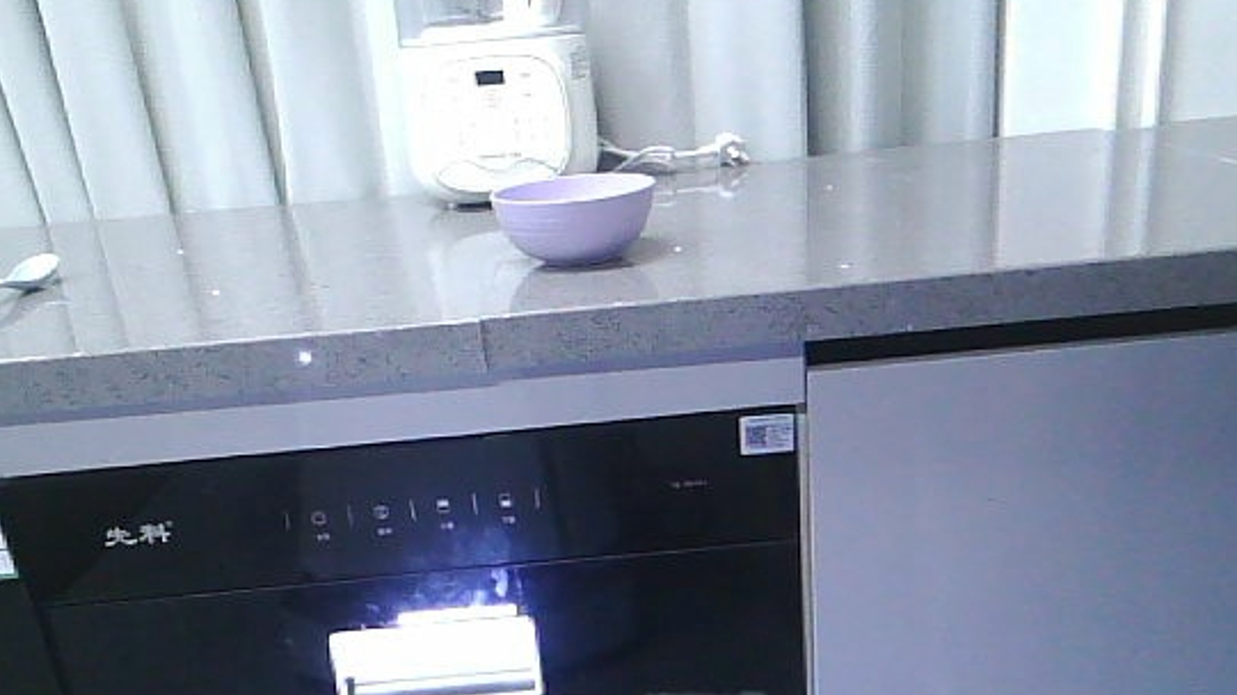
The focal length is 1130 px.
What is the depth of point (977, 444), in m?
0.842
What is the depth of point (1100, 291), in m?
0.789
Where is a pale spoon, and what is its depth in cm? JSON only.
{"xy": [37, 268], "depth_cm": 102.4}
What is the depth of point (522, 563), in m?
0.881
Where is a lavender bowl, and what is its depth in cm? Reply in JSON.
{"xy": [572, 216], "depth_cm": 86.7}
